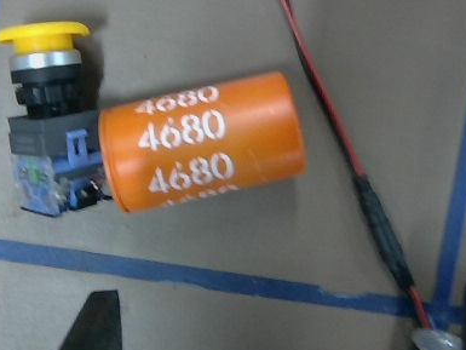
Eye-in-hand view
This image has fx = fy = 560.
estimated width of the plain orange cylinder located at (203, 142) (m) = 0.045
the plain orange cylinder located at (203, 142) distance from viewpoint (m) = 0.225
the plain orange cylinder located at (203, 142) actual length (m) = 0.080
